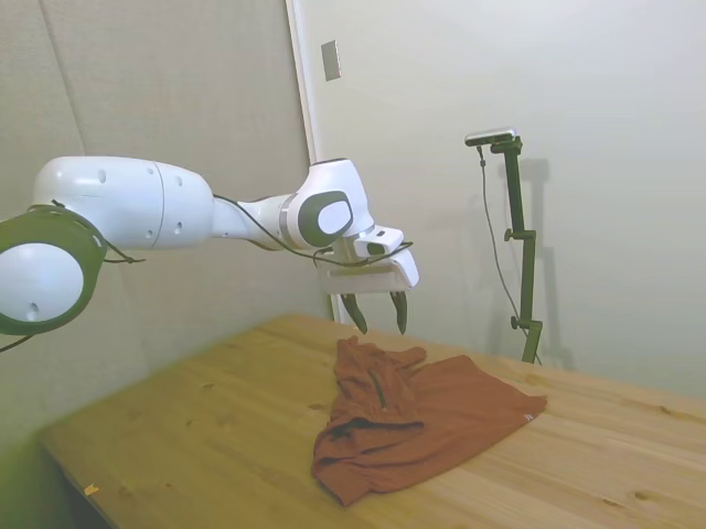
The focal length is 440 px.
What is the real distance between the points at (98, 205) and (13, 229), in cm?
9.1
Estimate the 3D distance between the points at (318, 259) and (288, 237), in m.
0.17
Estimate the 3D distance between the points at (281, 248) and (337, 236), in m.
0.11
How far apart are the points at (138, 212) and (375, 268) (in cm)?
42.3
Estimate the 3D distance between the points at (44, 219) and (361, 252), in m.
0.47
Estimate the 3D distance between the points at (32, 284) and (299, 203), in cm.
37.9
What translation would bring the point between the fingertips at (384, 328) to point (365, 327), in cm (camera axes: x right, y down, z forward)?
-3.7, 0.0, 1.7
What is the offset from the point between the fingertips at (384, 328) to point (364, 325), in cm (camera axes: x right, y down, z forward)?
-3.9, -0.5, 1.4
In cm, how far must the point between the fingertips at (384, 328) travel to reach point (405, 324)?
5.0
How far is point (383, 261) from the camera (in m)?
0.77
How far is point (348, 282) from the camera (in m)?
0.84
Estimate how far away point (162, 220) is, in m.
0.51
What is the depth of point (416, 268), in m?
0.79
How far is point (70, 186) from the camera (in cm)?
44.1
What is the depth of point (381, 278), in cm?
79.5
